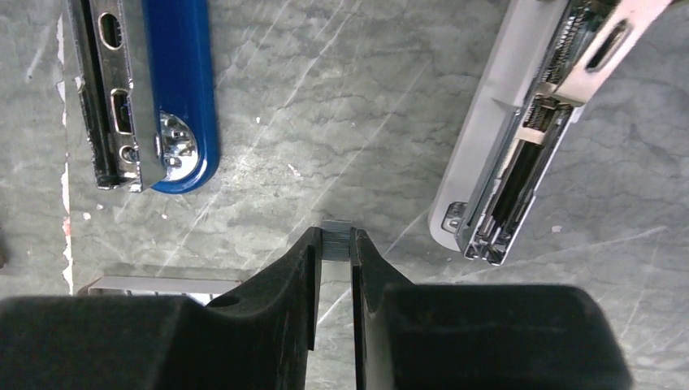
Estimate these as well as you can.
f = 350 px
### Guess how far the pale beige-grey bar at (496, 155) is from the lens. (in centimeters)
11.8

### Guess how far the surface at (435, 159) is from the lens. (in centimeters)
14.4

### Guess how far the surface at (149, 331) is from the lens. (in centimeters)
3.2

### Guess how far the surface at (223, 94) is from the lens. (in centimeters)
13.5

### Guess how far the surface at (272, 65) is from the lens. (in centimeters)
13.1

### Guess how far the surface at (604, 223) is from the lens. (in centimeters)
15.3

